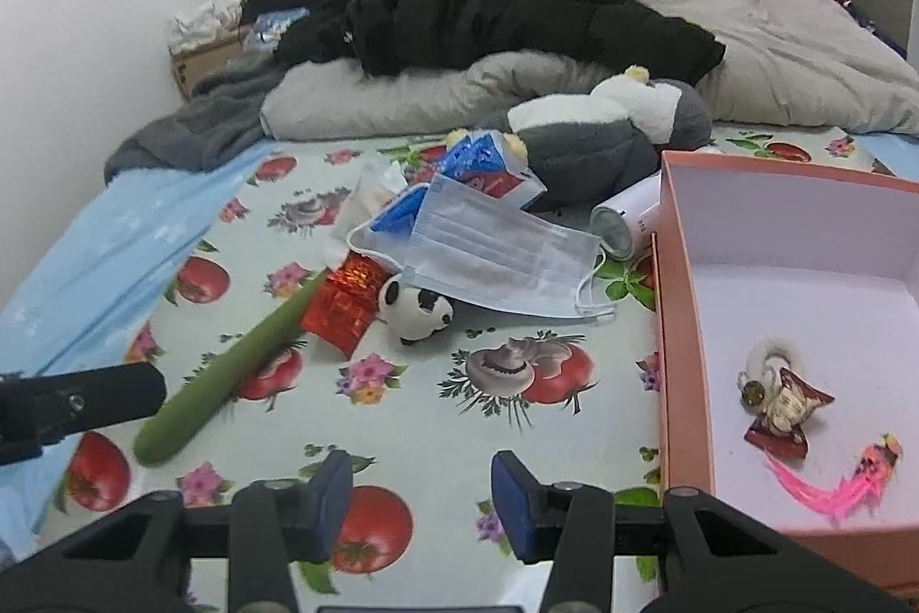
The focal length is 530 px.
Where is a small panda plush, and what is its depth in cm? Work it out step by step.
Pixel: (415, 313)
Edge pixels: (378, 301), (444, 329)
Size in the image = sqrt((444 - 378)**2 + (329 - 301)**2) = 72 px
True size ~ 6.0 cm
Depth = focal length * true size / size in the image = 530 * 6.0 / 72 = 44.2 cm
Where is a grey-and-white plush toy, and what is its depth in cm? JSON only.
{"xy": [605, 138], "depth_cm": 48.9}
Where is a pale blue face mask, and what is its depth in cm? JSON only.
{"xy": [498, 252], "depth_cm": 45.9}
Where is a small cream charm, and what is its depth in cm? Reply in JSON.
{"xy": [780, 406], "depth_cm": 31.7}
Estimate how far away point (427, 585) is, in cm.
31.5
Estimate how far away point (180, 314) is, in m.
0.531
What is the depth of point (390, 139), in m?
0.760
